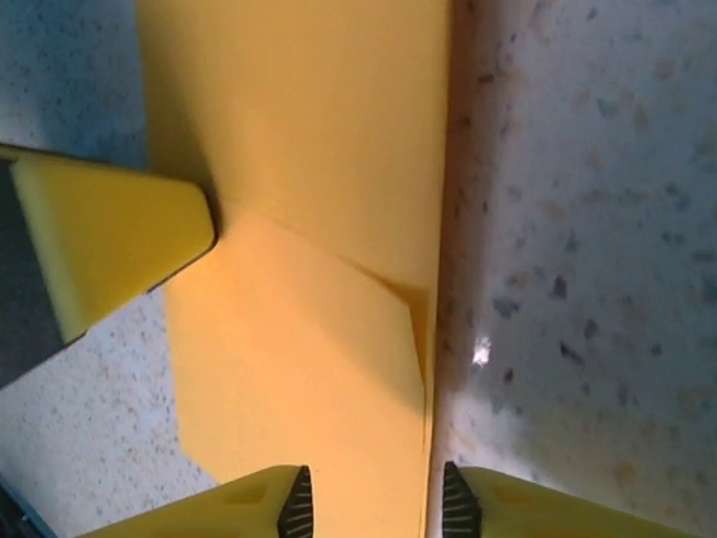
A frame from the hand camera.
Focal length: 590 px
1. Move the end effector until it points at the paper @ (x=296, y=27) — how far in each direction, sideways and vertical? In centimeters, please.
1.5cm to the left / 6.6cm up.
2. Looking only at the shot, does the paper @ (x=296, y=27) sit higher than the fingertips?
Yes.
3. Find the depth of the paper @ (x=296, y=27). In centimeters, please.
~10.3cm.
